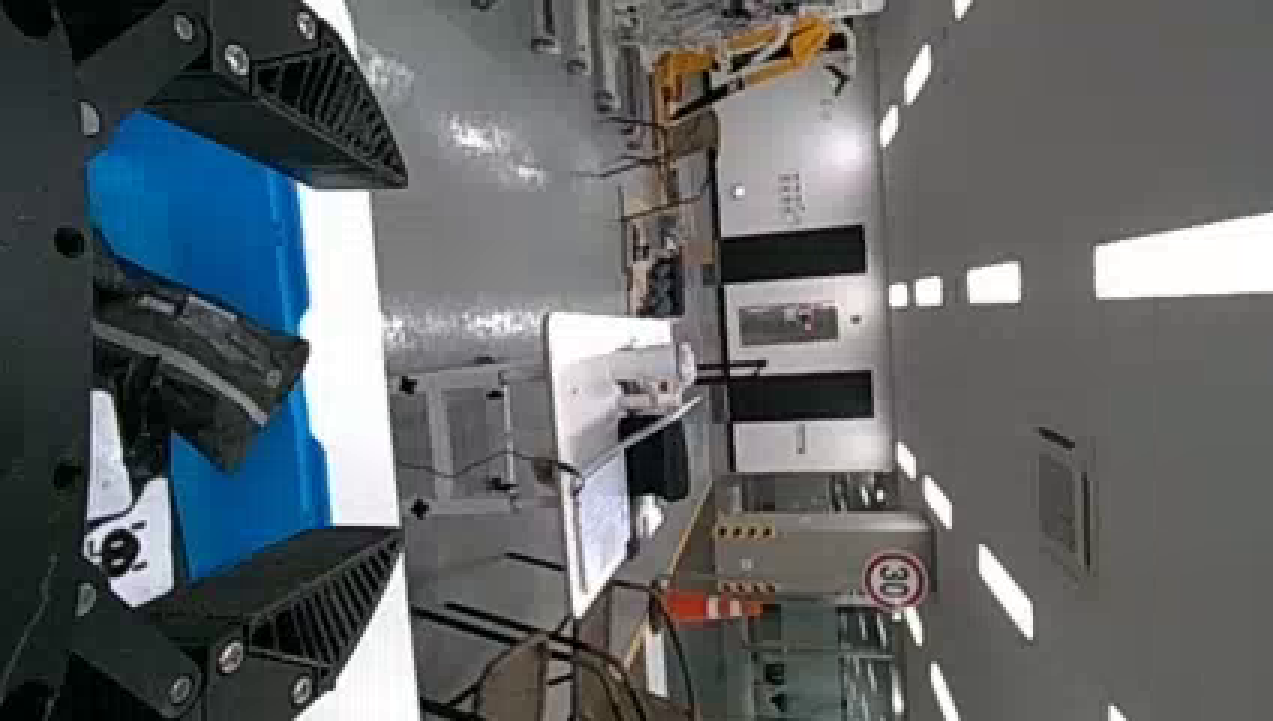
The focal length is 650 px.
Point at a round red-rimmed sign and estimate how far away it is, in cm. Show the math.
Location: (896, 575)
Endpoints: (863, 579), (926, 579)
Span in pixels = 926 - 863 = 63 px
Real span ≈ 46.6 cm
Depth = focal length * real span / span in pixels = 650 * 46.6 / 63 = 480.8 cm
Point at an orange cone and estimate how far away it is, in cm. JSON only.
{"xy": [695, 608], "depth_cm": 477.8}
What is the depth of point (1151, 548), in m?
2.932
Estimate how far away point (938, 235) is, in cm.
625.5
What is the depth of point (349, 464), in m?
0.581
